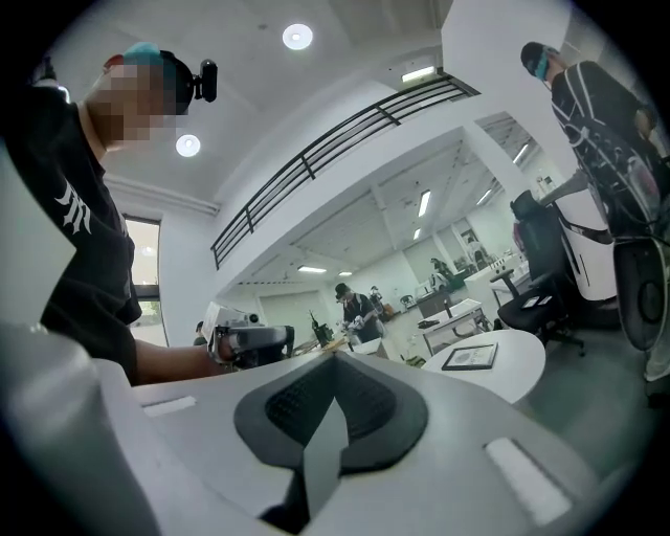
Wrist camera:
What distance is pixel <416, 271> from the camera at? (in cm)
537 centimetres
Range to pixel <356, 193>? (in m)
2.04 metres
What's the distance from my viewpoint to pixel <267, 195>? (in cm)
259 centimetres
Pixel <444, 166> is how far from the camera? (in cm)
237 centimetres
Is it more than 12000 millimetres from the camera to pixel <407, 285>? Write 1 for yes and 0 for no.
0
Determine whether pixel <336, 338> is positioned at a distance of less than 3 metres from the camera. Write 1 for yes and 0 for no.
0
